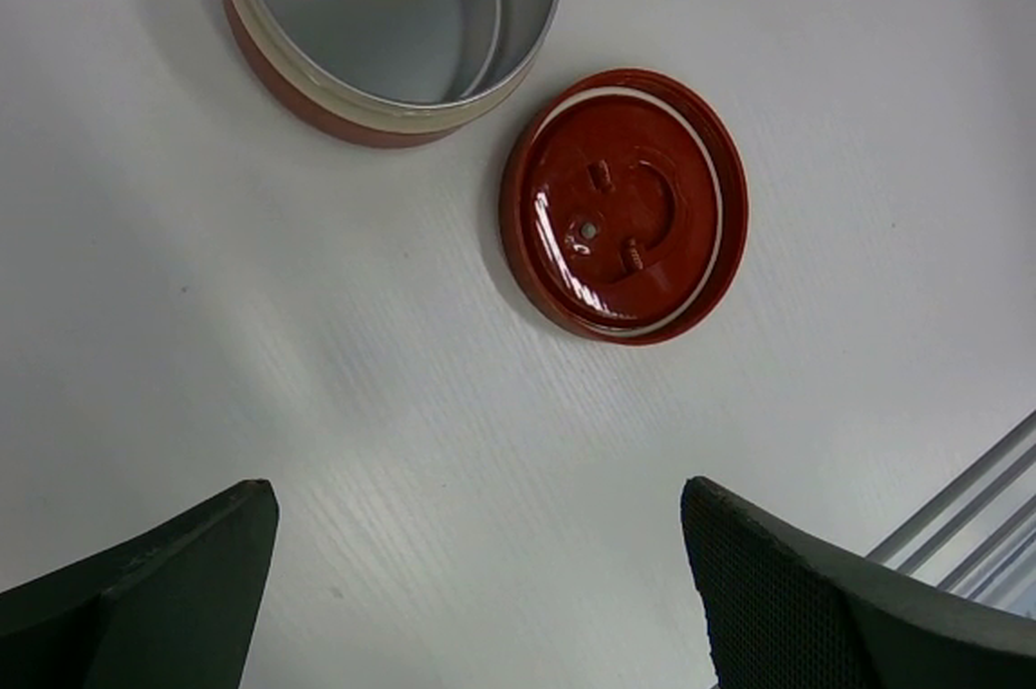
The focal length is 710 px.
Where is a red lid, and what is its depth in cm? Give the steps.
Location: (625, 184)
Edges: (623, 71), (623, 341)
Size in the image = 341 - 71 = 270 px
Actual size ≈ 11.6 cm
Distance = focal length · actual size / size in the image = 710 · 11.6 / 270 = 30.5 cm
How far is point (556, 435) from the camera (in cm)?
31.9
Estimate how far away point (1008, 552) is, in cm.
43.3
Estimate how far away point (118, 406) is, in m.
0.257
